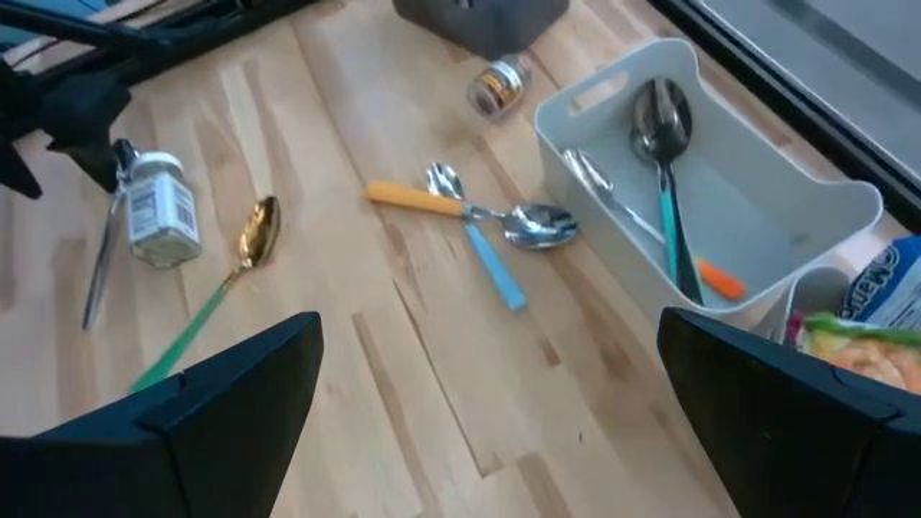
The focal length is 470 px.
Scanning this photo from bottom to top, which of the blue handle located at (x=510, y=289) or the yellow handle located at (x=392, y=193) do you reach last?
The yellow handle.
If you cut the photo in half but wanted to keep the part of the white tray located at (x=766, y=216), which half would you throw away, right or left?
Left.
